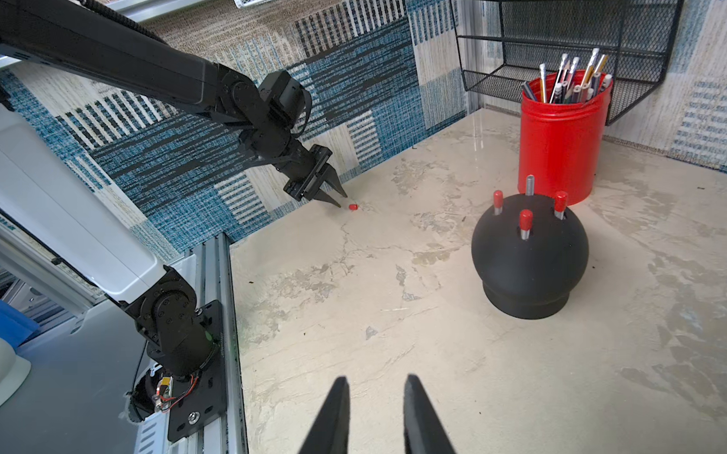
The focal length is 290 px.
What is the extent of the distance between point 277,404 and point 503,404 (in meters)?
0.26

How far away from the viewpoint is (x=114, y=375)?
0.47 metres

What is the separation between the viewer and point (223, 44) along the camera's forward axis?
0.55 m

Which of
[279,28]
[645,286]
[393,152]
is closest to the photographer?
[645,286]

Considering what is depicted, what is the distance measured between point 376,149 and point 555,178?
442mm

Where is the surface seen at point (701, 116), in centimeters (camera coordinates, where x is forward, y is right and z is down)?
(41.4, 50.8, -15.5)

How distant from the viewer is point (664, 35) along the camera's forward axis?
1.337ft

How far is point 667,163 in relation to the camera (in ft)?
1.44

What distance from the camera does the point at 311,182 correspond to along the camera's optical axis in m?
0.51

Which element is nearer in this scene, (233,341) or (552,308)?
(552,308)

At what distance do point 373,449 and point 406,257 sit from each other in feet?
0.80

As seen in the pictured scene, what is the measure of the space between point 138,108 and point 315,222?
0.36 m

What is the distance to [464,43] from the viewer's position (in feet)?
2.35

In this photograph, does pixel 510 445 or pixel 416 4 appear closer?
pixel 510 445

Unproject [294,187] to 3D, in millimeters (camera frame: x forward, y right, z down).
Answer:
(522, -120, -64)

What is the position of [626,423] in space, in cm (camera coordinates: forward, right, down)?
(24.4, 23.3, 16.2)

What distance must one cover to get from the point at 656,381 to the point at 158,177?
0.79 m

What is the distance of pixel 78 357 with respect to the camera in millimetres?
533

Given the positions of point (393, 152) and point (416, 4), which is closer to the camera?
point (416, 4)

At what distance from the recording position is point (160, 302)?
0.35m

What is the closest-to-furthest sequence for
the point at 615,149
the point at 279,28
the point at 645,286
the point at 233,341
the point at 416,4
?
1. the point at 645,286
2. the point at 233,341
3. the point at 615,149
4. the point at 279,28
5. the point at 416,4

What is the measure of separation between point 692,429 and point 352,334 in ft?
1.10

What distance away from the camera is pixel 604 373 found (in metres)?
0.28
